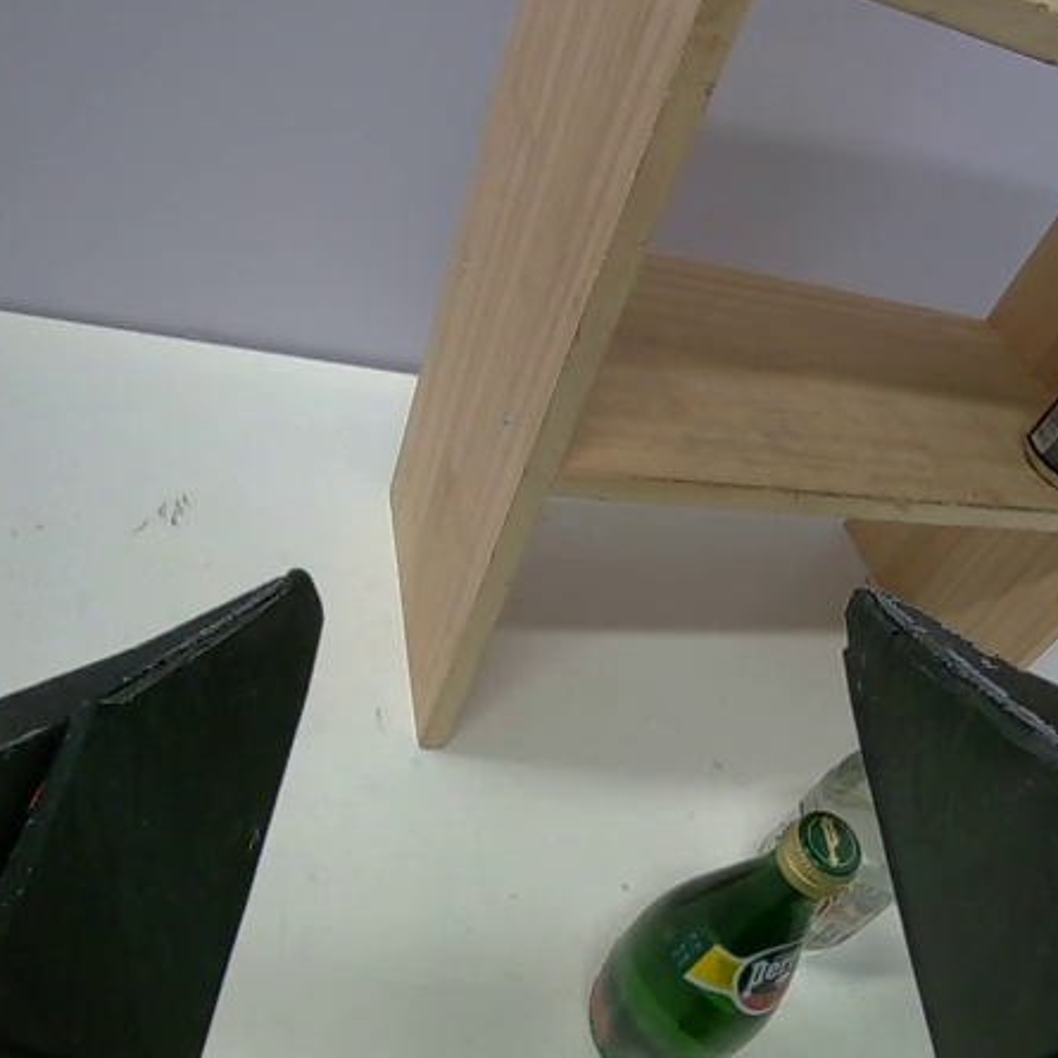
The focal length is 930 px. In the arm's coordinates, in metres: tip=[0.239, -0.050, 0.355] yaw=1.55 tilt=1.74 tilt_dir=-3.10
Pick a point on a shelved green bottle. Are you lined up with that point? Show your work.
Shelved green bottle: at (690, 985)
Going straight down, the gripper lands: below the image
Error right in the image ≈ 0.126 m
Error up in the image ≈ 0.052 m
Image right, in the arm's axes = (cos(yaw), sin(yaw)) = (cos(1.55), sin(1.55)) = (0.021, 1.000)
Image up, in the arm's axes = (-sin(yaw), cos(yaw)) = (-1.000, 0.021)
Move = error right × image right + error up × image up = 0.126 × (0.021, 1.000) + 0.052 × (-1.000, 0.021) = (-0.049, 0.127) m
New position = tip + move = (0.239, -0.050) + (-0.049, 0.127) = (0.190, 0.077) m
Distance to move = √((-0.049)² + 0.127²) = 0.136 m
Lined up (within 0.02 m)? 0.136 ≥ 0.02, so no
